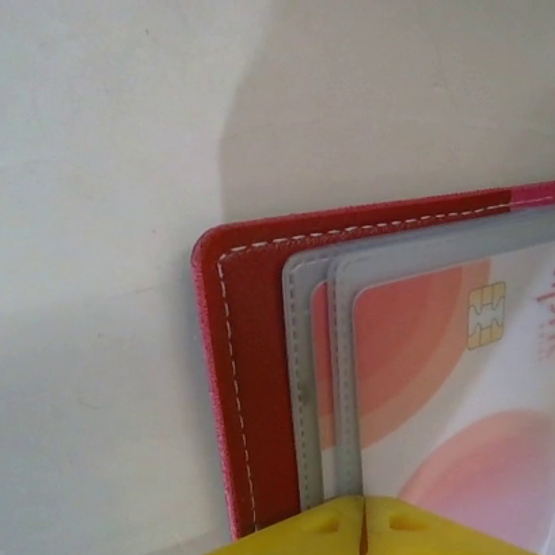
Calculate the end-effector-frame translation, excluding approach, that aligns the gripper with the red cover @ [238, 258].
Left 1.7 centimetres, up 4.9 centimetres.
